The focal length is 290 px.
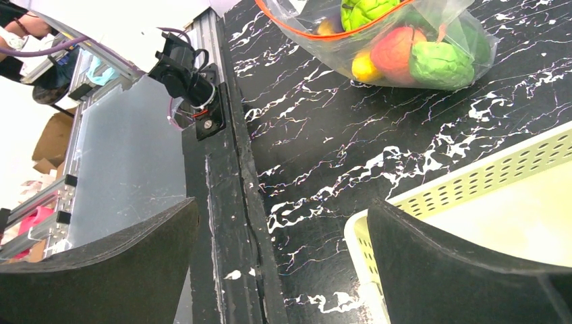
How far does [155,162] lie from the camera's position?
0.641 meters

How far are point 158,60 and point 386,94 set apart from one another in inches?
14.94

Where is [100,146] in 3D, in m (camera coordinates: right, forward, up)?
(-0.509, 0.795, 0.052)

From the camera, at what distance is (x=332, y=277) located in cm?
36.6

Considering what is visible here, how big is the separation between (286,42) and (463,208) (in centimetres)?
44.5

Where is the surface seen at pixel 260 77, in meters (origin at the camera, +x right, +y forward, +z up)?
(-0.053, 0.584, 0.175)

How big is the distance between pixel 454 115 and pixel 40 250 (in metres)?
0.963

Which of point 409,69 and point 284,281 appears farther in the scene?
point 284,281

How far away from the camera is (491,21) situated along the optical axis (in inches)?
15.64

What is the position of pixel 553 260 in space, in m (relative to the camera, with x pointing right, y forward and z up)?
(0.251, 0.273, -0.090)

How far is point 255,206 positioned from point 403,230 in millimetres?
377

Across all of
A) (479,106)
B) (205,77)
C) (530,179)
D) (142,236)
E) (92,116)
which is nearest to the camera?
(142,236)

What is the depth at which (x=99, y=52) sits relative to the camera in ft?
2.491

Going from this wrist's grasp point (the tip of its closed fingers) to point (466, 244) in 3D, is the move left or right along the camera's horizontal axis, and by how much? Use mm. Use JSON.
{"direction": "right", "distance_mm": 56}

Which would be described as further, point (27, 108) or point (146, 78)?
point (27, 108)

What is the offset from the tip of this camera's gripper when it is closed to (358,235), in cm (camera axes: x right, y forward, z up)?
(7.5, 14.8, -5.3)

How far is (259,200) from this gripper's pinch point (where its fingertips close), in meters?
0.324

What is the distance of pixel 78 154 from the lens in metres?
0.839

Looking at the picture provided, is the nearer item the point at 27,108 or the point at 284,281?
the point at 284,281

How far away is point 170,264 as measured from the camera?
0.112 metres

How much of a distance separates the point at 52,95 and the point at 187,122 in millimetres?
1250

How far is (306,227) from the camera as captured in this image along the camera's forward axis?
1.345ft

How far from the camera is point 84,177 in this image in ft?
2.530

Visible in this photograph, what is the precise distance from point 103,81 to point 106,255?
92.6 cm

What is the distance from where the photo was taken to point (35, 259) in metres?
0.742

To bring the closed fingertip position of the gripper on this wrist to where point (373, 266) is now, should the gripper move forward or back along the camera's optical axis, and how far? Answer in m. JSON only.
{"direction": "forward", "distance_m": 0.145}

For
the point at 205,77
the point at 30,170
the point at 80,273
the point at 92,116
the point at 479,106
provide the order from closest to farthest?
the point at 80,273 < the point at 479,106 < the point at 205,77 < the point at 92,116 < the point at 30,170
